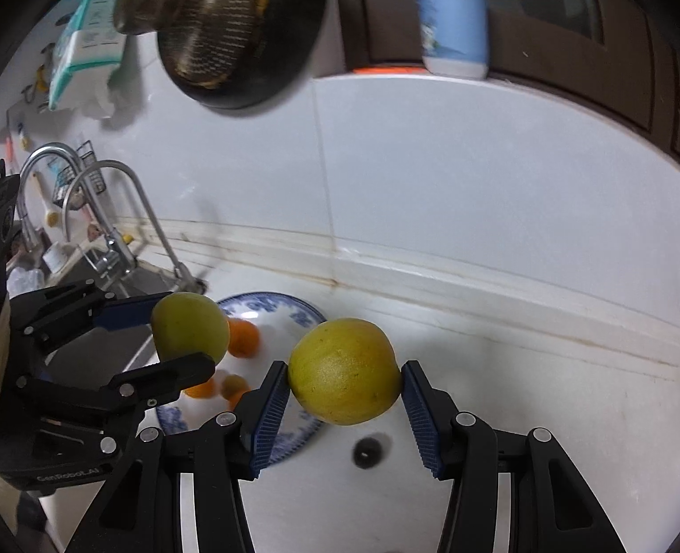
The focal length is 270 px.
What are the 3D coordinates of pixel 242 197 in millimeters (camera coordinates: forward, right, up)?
(341, -130, 107)

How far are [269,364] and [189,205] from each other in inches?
12.10

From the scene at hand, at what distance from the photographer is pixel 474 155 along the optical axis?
0.20 meters

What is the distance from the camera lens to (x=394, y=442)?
0.20 meters

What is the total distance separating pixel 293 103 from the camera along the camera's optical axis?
0.23 m

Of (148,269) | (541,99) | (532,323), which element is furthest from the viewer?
(148,269)

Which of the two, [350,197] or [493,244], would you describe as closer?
[493,244]

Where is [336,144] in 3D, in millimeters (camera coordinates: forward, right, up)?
(243, -4, 128)

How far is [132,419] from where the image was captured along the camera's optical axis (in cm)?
7.9

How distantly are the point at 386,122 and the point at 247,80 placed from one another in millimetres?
134

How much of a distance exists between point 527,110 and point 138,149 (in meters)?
0.56

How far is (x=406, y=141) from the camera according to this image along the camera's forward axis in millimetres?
215

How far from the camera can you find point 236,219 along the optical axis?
37.4 centimetres

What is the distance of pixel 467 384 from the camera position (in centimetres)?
23.1

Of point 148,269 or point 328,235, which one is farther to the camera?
point 148,269

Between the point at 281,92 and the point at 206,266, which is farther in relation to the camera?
the point at 206,266

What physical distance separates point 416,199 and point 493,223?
7.8 centimetres

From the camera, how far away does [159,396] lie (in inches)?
3.76

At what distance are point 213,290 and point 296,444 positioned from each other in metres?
0.26

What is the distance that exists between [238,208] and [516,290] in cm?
36.6

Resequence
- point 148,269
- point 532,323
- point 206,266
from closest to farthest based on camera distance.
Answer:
point 532,323 → point 206,266 → point 148,269

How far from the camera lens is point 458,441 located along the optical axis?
66 millimetres

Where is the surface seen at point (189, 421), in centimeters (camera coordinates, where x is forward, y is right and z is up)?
(21.5, -15.2, -14.2)
